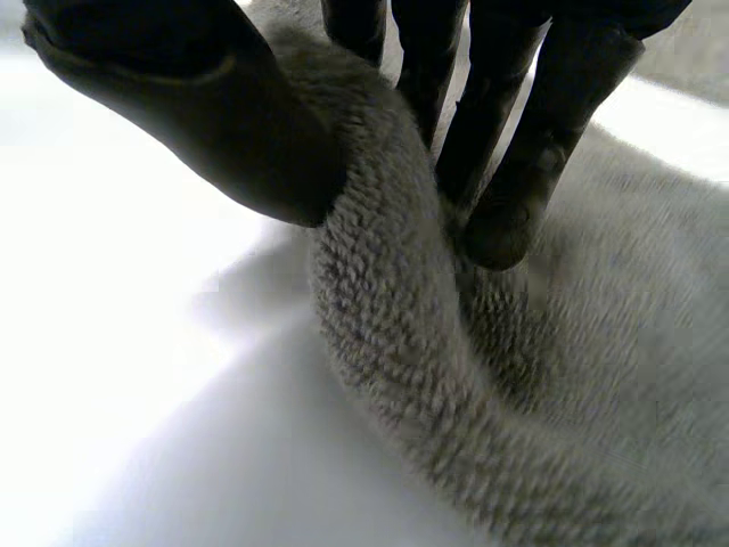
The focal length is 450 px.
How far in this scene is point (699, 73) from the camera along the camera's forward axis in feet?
1.699

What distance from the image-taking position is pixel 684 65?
20.62 inches

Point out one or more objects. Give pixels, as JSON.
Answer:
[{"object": "towel", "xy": [399, 343]}]

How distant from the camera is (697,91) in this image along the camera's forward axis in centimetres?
52.5
